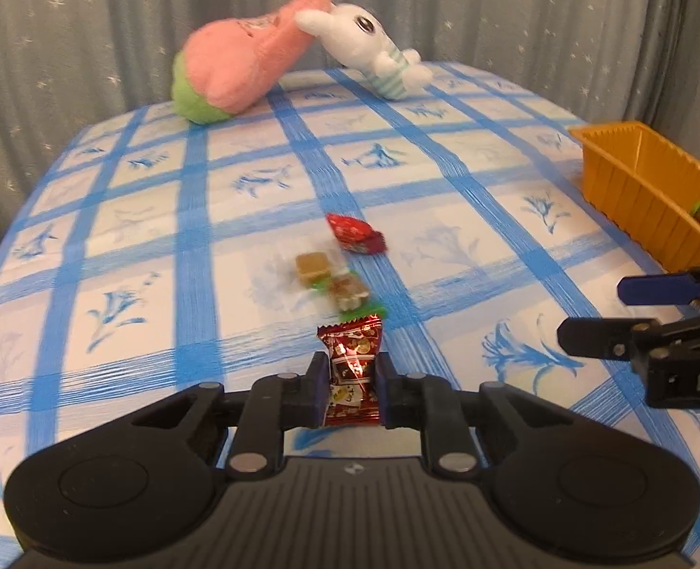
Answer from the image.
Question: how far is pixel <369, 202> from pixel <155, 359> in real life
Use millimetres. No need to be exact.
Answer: About 192 millimetres, straight-line.

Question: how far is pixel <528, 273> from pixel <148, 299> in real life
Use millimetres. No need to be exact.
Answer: About 258 millimetres, straight-line.

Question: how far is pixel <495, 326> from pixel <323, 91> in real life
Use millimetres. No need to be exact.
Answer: About 433 millimetres, straight-line.

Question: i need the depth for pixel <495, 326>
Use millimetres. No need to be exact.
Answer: Close to 198 millimetres.

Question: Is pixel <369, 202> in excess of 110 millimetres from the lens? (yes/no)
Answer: yes

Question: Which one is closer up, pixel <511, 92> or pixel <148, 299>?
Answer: Pixel <148, 299> is closer to the camera.

